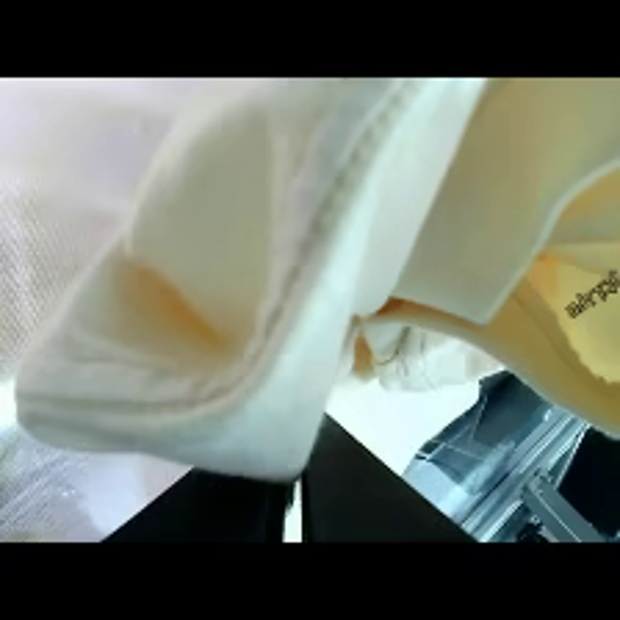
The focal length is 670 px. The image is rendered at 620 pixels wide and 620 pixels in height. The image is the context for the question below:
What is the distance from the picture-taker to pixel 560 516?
1.790 feet

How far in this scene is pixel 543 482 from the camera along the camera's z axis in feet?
1.890

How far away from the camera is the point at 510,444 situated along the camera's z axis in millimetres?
502

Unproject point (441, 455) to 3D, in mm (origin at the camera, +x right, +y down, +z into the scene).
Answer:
(99, 87, 431)

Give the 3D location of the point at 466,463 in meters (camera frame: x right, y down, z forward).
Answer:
(0.120, 0.097, 0.449)

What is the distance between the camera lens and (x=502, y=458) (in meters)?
0.505

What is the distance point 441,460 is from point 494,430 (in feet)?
0.205

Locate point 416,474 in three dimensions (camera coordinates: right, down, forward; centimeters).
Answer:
(8.0, 9.6, 41.5)

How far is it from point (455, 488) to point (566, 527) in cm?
15.7

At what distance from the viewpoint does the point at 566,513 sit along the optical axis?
551mm

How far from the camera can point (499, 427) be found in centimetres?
47.6

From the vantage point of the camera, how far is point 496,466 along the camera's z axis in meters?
0.504

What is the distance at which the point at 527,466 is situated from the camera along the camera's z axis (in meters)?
0.577

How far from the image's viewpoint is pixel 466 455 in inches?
17.67
